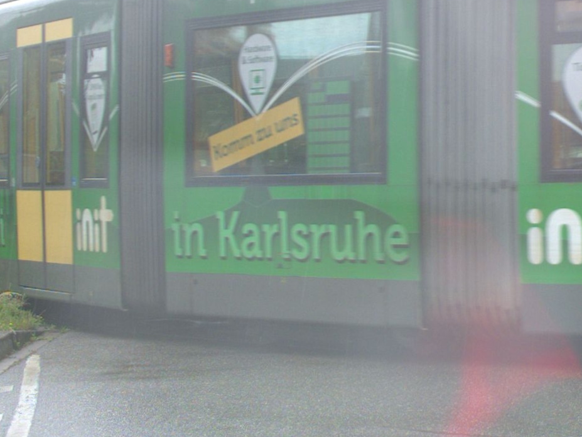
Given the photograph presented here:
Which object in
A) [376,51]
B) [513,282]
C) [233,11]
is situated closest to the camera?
[513,282]

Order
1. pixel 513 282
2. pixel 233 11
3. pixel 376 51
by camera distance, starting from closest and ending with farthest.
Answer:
1. pixel 513 282
2. pixel 376 51
3. pixel 233 11

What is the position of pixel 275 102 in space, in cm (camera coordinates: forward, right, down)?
(1592, -12, -85)

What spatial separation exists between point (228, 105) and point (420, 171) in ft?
6.06

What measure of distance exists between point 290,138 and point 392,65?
1.31 m

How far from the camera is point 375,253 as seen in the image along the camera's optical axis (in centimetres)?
1500

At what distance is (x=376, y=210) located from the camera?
14.9 meters

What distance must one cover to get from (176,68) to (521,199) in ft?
12.6

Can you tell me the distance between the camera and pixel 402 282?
14.7 meters

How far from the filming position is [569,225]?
13.8 meters

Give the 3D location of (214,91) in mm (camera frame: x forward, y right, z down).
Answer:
(16258, -578, -951)

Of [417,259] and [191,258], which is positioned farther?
[191,258]

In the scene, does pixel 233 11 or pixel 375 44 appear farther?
pixel 233 11

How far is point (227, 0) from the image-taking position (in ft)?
53.3

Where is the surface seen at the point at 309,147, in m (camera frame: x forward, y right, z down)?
(15.55, 0.13, -0.51)

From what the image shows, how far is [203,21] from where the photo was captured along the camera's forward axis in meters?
16.4

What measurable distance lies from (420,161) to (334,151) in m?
0.85

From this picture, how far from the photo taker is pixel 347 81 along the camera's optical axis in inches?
601

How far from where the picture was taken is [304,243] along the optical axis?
51.3 ft

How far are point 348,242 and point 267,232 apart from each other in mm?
835

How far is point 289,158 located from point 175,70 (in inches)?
59.5

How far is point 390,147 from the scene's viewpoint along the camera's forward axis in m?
14.8

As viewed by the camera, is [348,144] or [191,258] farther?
[191,258]
